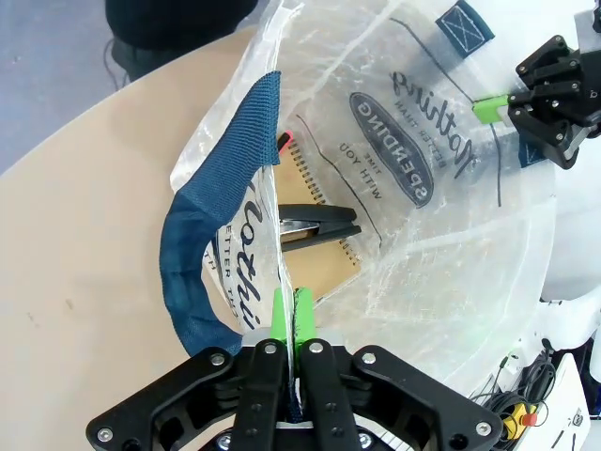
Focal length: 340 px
camera range to the spot at (69, 57) = 109.6 cm
the spot at (116, 116) depth = 40.5 cm
lens-to-spot at (137, 207) distance = 39.1 cm
viewer distance to the spot at (303, 167) = 40.2 cm
lens-to-spot at (294, 159) distance = 40.0 cm
the spot at (133, 215) distance from viewpoint = 38.6 cm
the spot at (159, 401) distance to camera = 8.2 cm
